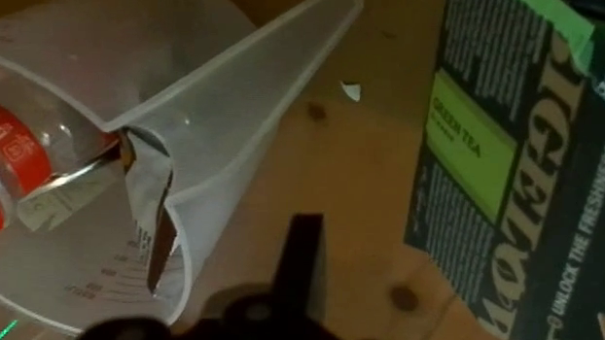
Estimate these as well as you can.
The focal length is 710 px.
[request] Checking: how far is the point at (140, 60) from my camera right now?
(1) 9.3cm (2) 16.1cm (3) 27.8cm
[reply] 3
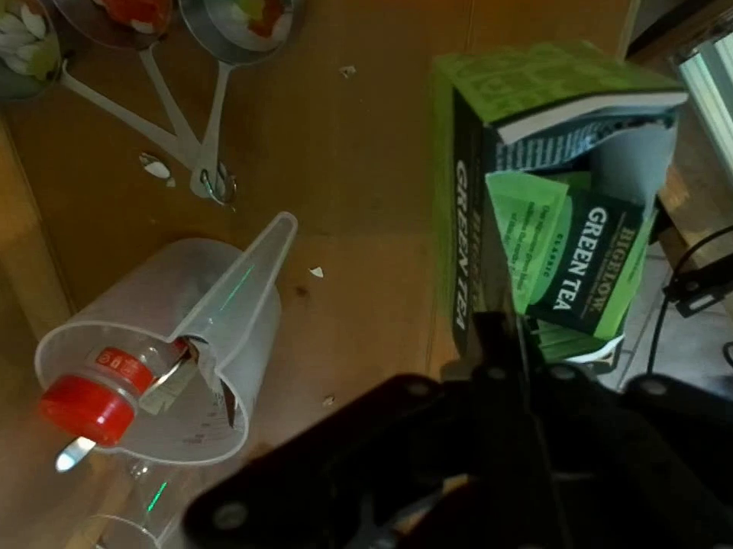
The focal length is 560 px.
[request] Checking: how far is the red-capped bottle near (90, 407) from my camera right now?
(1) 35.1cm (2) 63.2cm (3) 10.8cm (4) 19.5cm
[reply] 1
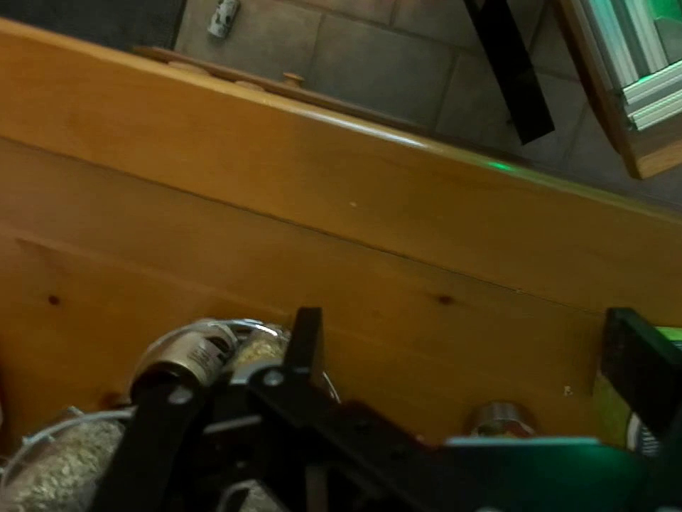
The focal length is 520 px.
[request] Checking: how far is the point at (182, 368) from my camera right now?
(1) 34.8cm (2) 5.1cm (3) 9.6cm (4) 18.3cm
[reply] 1
